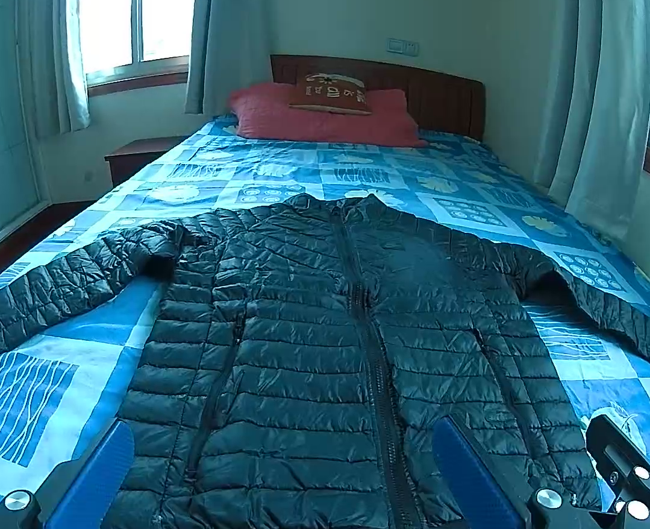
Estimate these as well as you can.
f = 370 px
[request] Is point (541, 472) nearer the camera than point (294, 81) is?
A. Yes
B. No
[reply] A
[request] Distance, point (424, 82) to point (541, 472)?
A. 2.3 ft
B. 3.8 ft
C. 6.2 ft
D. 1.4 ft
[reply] C
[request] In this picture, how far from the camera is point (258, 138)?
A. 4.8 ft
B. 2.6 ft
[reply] A
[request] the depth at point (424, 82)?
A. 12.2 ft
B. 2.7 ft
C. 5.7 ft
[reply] C
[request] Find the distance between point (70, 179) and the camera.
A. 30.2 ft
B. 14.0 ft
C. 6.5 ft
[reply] C
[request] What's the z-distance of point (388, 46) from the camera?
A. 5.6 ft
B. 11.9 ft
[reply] A
